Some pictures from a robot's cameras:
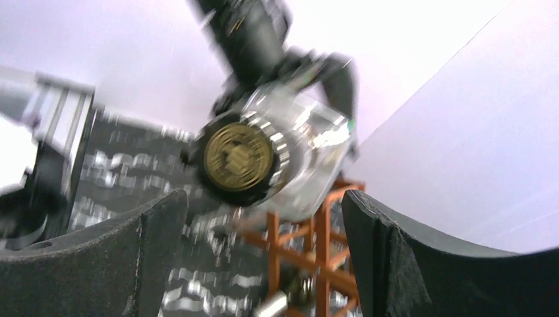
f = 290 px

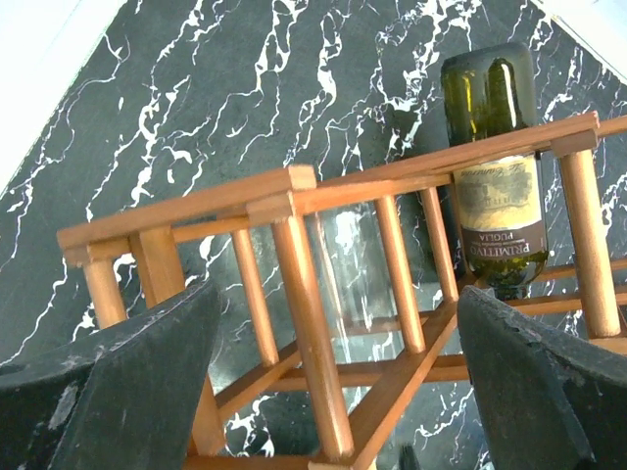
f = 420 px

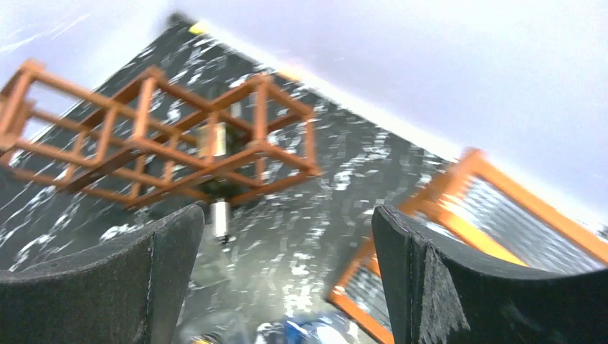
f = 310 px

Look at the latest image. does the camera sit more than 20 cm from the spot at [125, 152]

Yes

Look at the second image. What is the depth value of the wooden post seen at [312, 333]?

About 15.5 cm

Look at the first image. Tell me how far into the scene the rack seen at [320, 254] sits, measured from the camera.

About 42.3 cm

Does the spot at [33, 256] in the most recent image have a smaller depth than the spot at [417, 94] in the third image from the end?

Yes

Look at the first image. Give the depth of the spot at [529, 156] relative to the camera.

About 58.6 cm

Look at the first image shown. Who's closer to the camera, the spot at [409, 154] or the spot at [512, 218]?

The spot at [512, 218]

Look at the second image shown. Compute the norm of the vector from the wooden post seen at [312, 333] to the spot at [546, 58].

About 49.8 cm

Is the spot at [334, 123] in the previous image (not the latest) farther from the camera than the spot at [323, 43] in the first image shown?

No

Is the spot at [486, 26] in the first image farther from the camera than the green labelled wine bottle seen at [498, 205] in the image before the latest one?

Yes

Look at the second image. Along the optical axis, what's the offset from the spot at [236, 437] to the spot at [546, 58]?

About 11.2 cm

